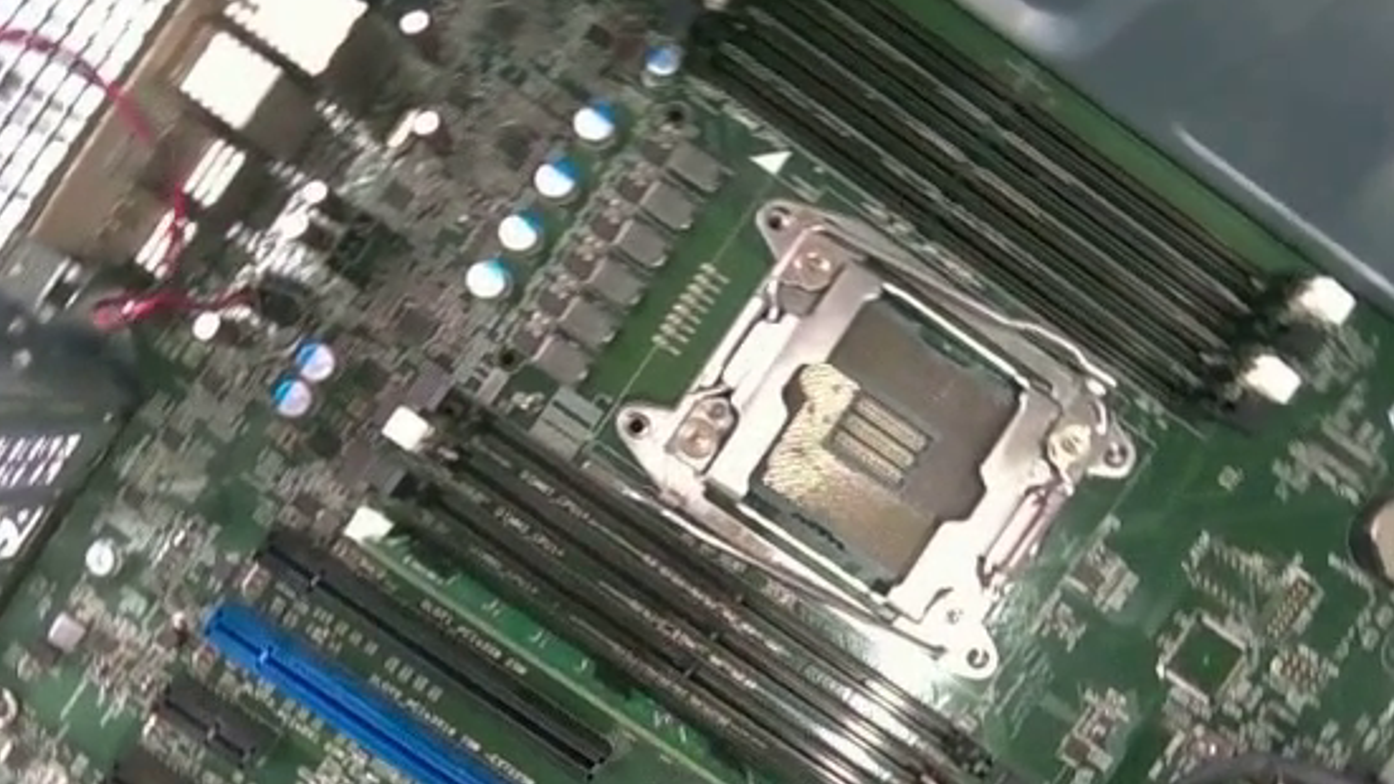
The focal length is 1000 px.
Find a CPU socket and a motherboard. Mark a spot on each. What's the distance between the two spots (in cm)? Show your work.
CPU socket: pixel (881, 438), depth ≈ 22.7 cm
Motherboard: pixel (729, 393), depth ≈ 22.2 cm
Difference in the image plane ≈ 3.6 cm
Depth difference = 22.7 − 22.2 = 0.5 cm
Distance = √(difference in the image plane² + depth difference²) = √(3.6² + 0.5²) = 3.6 cm
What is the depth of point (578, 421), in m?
0.227
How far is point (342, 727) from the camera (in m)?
0.219
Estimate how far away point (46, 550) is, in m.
0.226
